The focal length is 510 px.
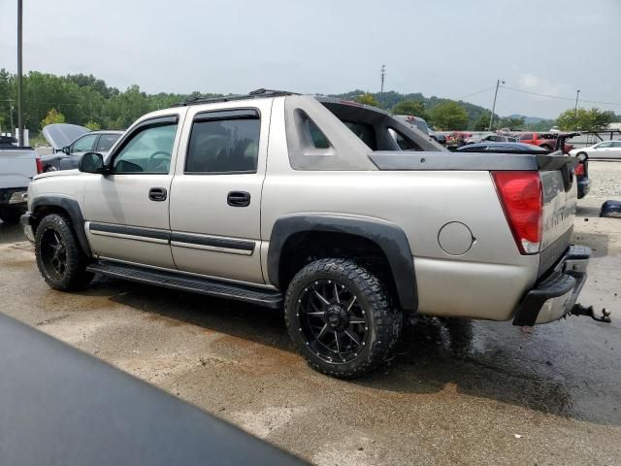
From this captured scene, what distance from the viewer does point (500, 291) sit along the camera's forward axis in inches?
107

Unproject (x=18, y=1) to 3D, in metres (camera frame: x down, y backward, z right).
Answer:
(-7.09, -15.48, -8.93)

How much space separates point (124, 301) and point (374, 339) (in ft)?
9.11

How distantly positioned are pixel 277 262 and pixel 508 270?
1.45 m

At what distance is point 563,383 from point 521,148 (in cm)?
749

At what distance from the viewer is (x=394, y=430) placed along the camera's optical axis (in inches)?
104

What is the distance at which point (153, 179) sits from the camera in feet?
13.2

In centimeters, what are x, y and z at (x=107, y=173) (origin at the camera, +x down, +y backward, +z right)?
(-51, -436, -175)

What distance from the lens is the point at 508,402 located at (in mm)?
2963

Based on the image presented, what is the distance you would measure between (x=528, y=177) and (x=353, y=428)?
1.60m

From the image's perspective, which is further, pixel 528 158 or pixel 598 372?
pixel 598 372

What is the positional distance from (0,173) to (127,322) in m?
4.81

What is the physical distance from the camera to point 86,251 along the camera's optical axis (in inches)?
184

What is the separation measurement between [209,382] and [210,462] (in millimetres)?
2365

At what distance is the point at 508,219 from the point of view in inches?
103

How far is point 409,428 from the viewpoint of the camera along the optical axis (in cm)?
266

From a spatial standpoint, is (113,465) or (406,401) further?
(406,401)

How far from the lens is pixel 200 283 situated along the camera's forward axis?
3.84 metres

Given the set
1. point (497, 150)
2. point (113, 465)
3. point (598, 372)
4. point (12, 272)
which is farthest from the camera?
point (497, 150)

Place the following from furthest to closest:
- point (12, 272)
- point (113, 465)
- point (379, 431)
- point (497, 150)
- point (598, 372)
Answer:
point (497, 150), point (12, 272), point (598, 372), point (379, 431), point (113, 465)

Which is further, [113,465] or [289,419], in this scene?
[289,419]

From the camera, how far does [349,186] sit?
3.08m

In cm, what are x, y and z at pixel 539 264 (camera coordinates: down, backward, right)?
(17, -273, 124)
